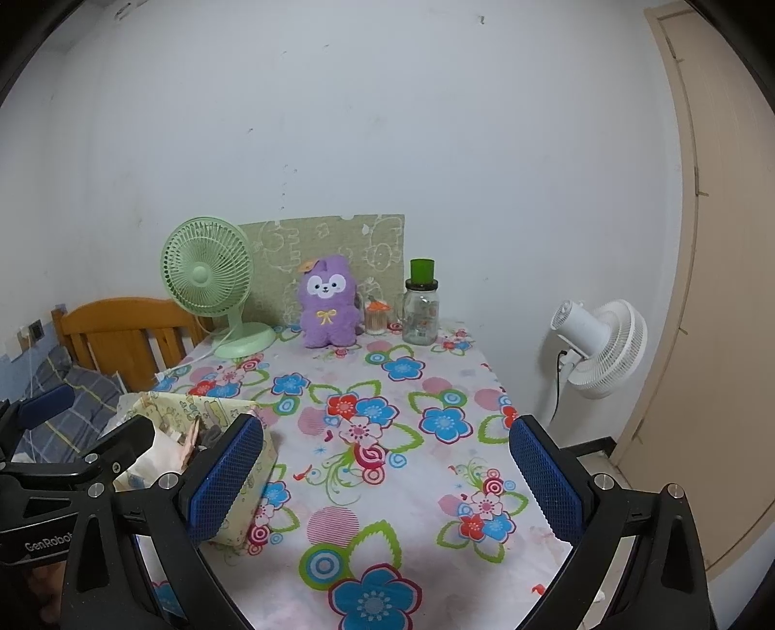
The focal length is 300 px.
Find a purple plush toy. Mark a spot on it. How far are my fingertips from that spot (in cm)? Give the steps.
Where the fingertips would meet: at (387, 414), depth ≈ 12.9 cm
Purple plush toy: at (327, 290), depth ≈ 66.7 cm
Ahead = object depth − fingertip depth = 66.7 − 12.9 = 53.8 cm
Right of the fingertips ≈ -13.3 cm
Down from the fingertips ≈ -13.2 cm
Straight-line distance = √(ahead² + right² + down²) = √(53.8² + (-13.3)² + (-13.2)²) = 57.0 cm
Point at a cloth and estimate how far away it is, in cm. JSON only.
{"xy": [399, 515], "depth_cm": 29.1}
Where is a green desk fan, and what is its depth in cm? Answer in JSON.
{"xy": [206, 257], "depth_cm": 49.7}
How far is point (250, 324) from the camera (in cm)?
73.9
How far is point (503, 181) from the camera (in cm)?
65.9
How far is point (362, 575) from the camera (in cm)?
22.0
